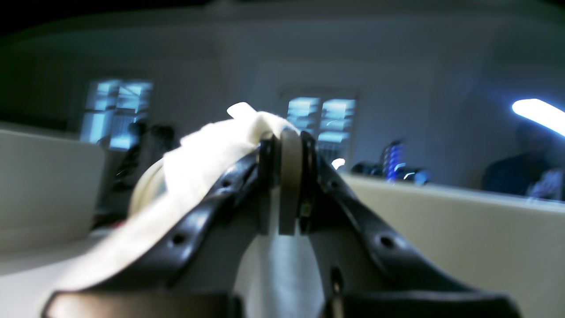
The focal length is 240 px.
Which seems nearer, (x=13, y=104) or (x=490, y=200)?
(x=490, y=200)

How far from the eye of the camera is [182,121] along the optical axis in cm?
304.7

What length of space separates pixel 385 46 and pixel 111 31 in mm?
3572

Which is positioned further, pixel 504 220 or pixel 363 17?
pixel 363 17

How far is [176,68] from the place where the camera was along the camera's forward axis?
9.936 ft

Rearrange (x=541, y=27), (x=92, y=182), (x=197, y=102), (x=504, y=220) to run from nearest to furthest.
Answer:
(x=504, y=220) → (x=92, y=182) → (x=541, y=27) → (x=197, y=102)

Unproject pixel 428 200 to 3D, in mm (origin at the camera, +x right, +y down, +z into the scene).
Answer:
(272, 75, 461)

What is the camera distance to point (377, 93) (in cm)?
238.8

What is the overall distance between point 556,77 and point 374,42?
1520 millimetres

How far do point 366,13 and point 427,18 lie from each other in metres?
0.556

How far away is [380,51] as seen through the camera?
233.7cm

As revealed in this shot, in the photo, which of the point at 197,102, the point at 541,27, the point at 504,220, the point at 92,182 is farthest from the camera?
the point at 197,102

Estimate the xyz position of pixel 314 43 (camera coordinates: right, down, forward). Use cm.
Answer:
(28.7, -124.0, 251.5)

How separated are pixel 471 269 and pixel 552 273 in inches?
4.88

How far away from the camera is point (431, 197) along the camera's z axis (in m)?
0.459

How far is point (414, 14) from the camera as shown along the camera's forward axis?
2.214 metres

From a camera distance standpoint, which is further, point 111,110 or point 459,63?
point 111,110

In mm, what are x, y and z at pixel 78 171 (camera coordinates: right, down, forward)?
(-1086, 50, 1236)

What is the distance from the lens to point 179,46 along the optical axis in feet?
9.820

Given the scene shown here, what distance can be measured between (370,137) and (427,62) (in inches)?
33.38

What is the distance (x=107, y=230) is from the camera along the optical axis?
1617 millimetres

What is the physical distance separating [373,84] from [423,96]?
48.2 centimetres

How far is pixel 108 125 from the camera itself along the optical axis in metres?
3.328
